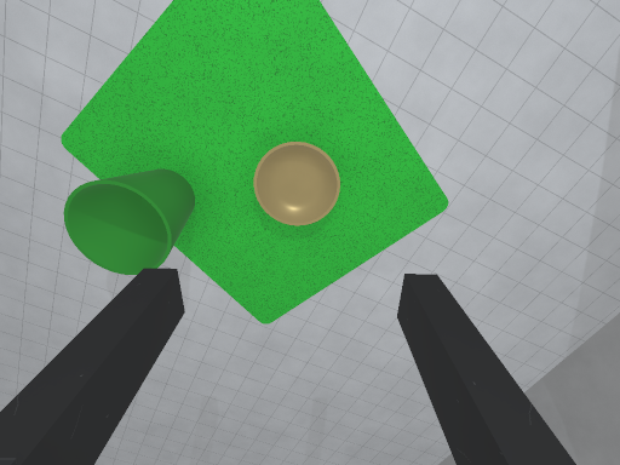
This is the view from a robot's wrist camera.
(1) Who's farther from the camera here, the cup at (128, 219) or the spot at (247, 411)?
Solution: spot at (247, 411)
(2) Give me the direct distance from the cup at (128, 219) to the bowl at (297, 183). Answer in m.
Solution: 0.175
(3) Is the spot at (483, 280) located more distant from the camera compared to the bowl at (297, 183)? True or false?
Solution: True.
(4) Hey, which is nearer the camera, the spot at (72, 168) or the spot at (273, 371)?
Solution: spot at (72, 168)
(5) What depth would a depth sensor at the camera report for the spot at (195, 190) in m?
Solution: 0.323
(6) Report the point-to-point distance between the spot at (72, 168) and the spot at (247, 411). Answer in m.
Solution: 0.421
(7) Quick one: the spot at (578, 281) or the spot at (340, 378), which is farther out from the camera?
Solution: spot at (340, 378)
